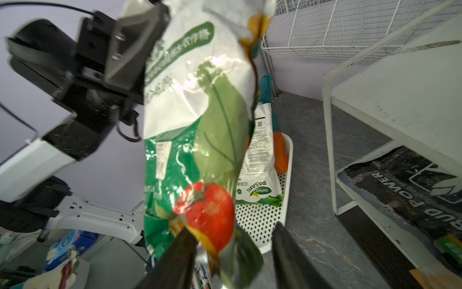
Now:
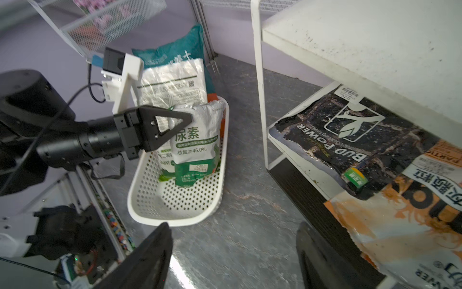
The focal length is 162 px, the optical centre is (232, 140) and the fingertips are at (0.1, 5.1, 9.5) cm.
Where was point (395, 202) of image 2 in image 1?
out of view
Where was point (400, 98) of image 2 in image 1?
out of view
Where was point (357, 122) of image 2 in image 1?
[458, 180]
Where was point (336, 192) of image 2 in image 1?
[428, 261]
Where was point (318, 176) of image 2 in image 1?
[401, 236]
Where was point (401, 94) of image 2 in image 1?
out of view
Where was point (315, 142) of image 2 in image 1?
[396, 196]
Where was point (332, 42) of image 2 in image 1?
[404, 113]
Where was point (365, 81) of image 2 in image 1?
[442, 156]
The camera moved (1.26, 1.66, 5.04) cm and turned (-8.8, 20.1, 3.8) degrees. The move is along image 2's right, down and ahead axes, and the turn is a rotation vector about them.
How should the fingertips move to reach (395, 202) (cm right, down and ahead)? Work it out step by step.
In image 1: out of view, so can't triangulate
Depth by eye ≈ 17.3 cm
Right of the camera ≈ 17.4 cm
Down from the camera ≈ 6.2 cm
Offset = (right, down, depth) - fingertips = (17.4, 6.2, 17.3) - (0.1, 5.1, 9.5) = (17.3, 1.1, 7.8) cm
Between the fingers? no
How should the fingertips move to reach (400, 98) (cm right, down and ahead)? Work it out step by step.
In image 1: out of view, so can't triangulate
Depth by eye ≈ 9.1 cm
Right of the camera = (x - centre x) × depth / focal length = (400 - 232) × 9.1 / 162 = 9.4 cm
Down from the camera = (y - centre y) × depth / focal length = (98 - 140) × 9.1 / 162 = -2.4 cm
Offset = (right, down, depth) - fingertips = (9.4, -2.4, 9.1) - (0.1, 5.1, 9.5) = (9.3, -7.5, -0.4) cm
Between the fingers? no
